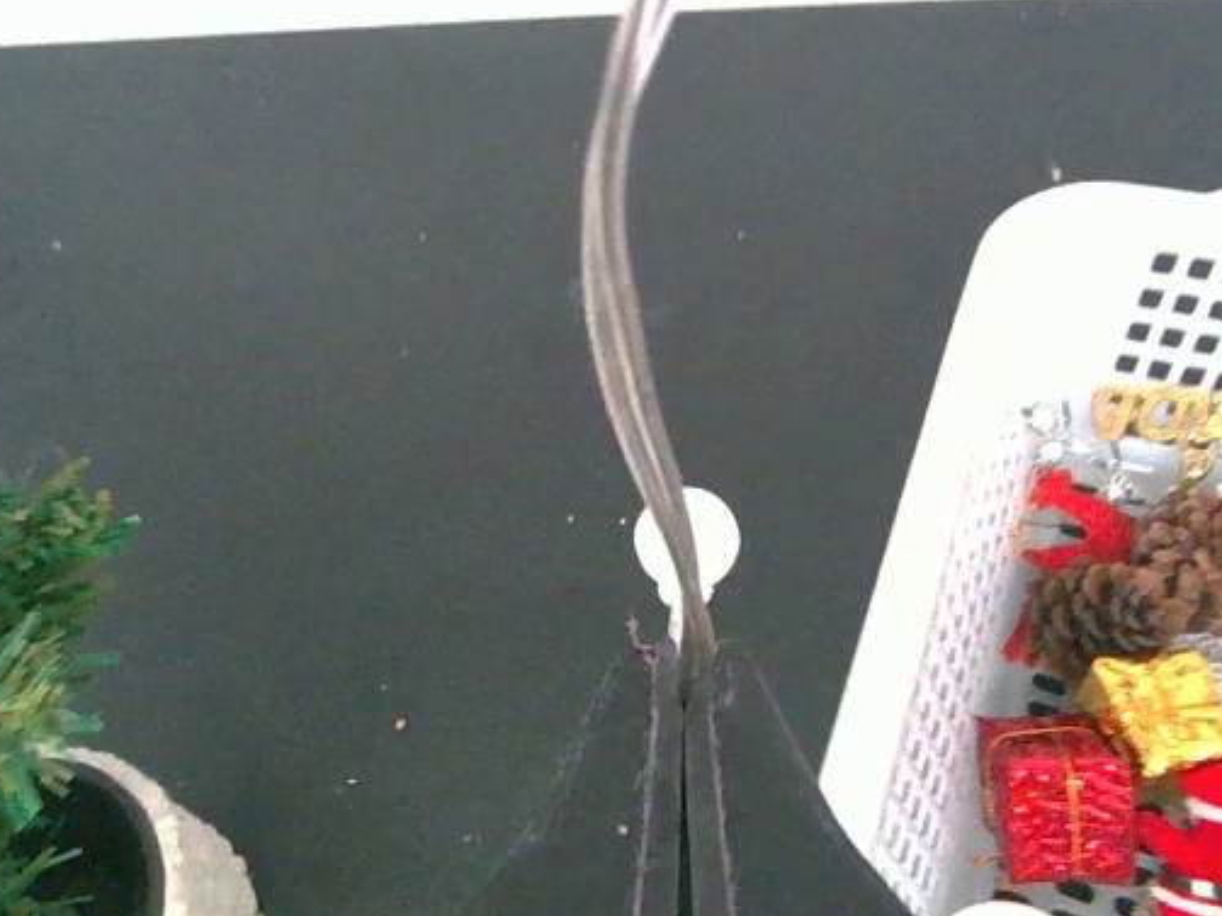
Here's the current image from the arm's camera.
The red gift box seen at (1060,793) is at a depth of 0.25m.
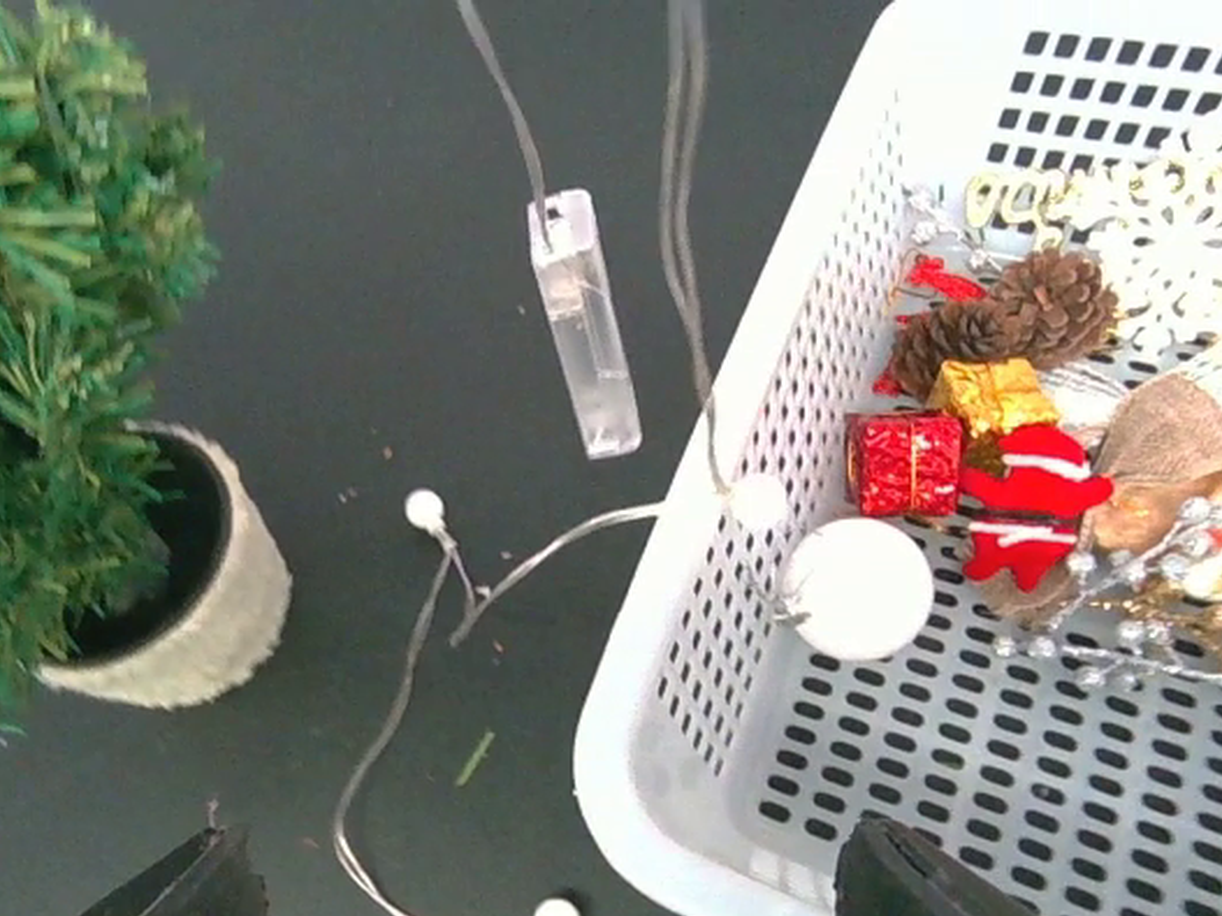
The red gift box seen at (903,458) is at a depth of 0.31m.
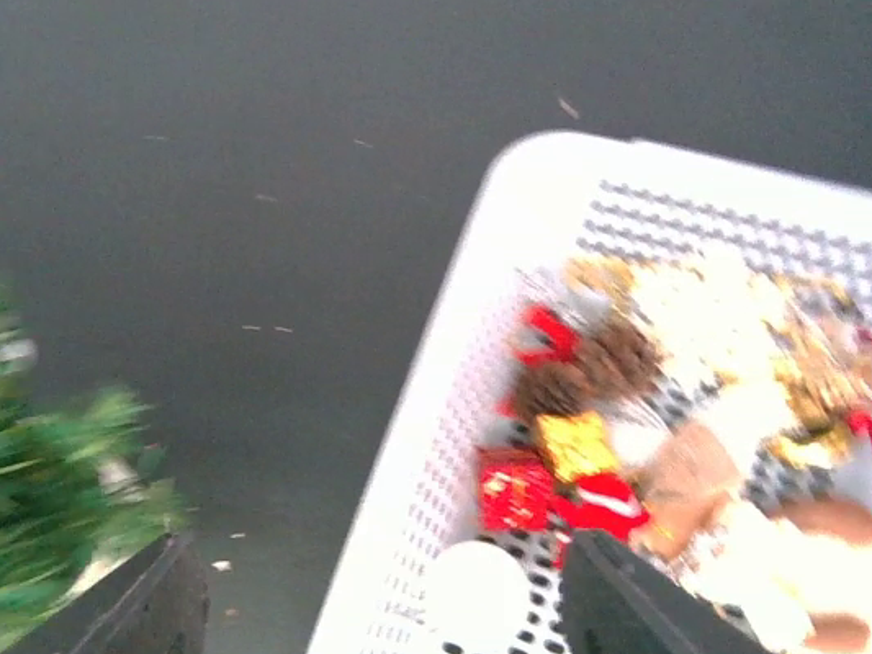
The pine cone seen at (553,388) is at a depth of 0.33m.
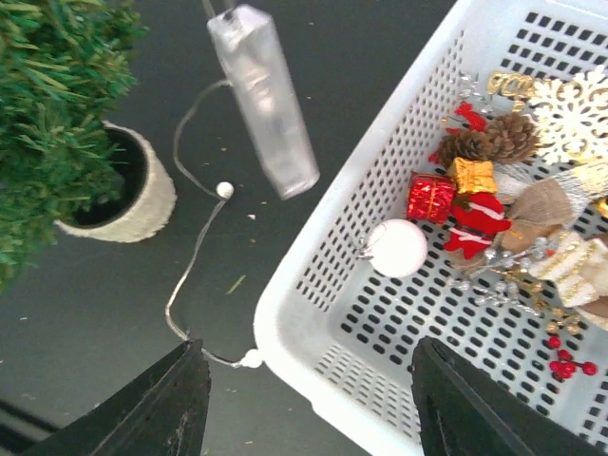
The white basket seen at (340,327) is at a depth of 0.32m.
